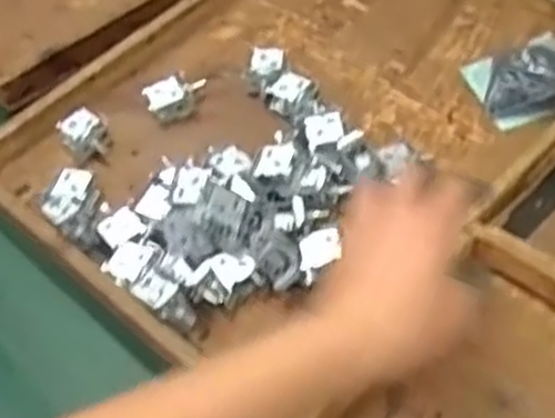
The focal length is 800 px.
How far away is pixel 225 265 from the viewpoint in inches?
24.23

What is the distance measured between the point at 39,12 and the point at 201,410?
0.62 metres

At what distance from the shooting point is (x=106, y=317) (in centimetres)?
61.4

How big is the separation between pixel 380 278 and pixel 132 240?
270 millimetres

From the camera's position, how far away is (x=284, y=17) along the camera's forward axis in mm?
810

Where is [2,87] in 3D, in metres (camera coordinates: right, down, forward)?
(-0.257, -0.114, 0.763)

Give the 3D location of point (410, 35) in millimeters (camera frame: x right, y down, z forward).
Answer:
(130, -171, 784)

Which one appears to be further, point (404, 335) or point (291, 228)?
point (291, 228)

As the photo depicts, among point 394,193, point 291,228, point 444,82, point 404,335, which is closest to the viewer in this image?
point 404,335

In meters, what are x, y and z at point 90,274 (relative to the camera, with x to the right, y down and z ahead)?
(-0.142, 0.049, 0.617)

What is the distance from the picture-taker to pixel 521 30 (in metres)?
0.75

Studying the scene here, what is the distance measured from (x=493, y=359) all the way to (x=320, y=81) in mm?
328

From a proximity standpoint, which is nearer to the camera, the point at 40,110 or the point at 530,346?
the point at 530,346

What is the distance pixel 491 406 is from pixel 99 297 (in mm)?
295

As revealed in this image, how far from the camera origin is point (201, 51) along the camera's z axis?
80.1cm

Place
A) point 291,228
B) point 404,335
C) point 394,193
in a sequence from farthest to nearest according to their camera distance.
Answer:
point 291,228, point 394,193, point 404,335

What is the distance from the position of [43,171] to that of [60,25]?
20.7 centimetres

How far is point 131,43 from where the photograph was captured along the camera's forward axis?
784mm

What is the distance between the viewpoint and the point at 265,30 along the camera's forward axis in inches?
31.70

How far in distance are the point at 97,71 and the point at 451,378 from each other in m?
0.45

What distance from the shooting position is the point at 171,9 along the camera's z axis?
0.80 meters

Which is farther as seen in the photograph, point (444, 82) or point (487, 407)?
point (444, 82)

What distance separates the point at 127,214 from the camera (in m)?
0.66
